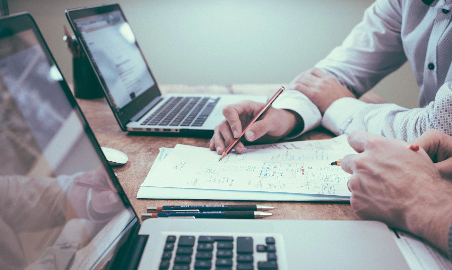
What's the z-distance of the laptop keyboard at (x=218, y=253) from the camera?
30.3 cm
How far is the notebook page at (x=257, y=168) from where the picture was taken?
45.2 cm
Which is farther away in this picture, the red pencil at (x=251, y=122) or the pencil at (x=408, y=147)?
the red pencil
